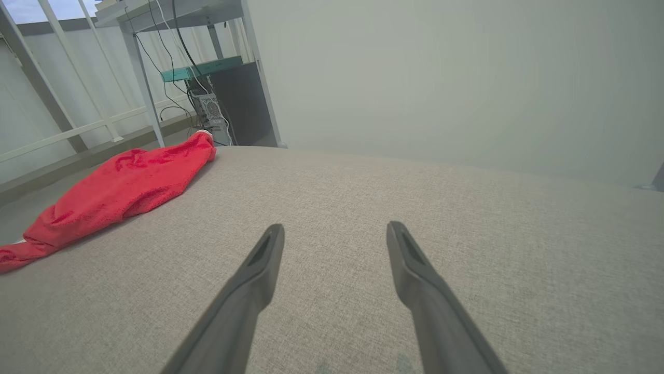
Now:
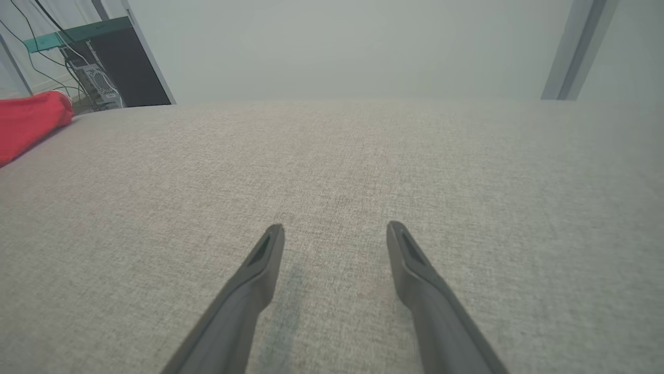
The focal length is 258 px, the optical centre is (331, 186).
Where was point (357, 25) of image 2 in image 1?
[465, 89]
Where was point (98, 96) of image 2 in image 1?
[206, 120]
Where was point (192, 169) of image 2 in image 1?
[364, 230]
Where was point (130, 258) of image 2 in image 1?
[351, 311]
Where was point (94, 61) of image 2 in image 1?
[211, 92]
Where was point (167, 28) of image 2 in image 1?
[285, 76]
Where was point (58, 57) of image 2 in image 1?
[183, 86]
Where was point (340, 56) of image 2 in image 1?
[441, 114]
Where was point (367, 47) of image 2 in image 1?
[471, 108]
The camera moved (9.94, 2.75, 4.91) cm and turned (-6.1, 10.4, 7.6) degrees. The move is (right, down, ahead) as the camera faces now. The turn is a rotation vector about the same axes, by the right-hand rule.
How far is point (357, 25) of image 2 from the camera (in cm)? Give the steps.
Same point in image 1: (465, 89)
Lens distortion: small
Without the rotation = (465, 89) rotated by (6.1, -10.4, -7.6) degrees = (400, 51)
Shift in x = 400 − 357 = 43 px
Pixels from centre = 400 − 331 = 69 px
Depth = (focal length × move right − pixels from centre × move ahead) / shift = (258 × 9.94 − 69 × 4.91) / 43 = (2564.52 − 338.79) / 43 = 2225.73 / 43 = 51.8 cm
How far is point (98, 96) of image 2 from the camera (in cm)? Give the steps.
Same point in image 1: (206, 120)
Lens distortion: too large to triangulate
Depth by eye ≈ 102.0 cm
